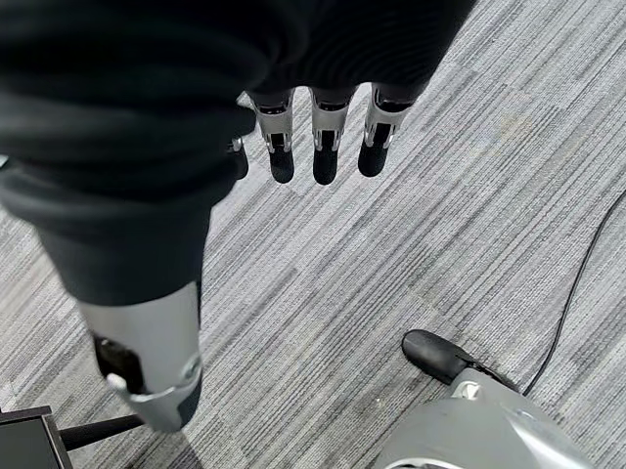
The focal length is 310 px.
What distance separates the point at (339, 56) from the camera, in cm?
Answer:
8.1
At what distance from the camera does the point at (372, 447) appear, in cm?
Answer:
53.4
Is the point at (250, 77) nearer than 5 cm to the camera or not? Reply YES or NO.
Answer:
NO
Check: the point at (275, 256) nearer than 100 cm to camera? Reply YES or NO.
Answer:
YES
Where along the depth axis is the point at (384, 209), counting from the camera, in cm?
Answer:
62.9
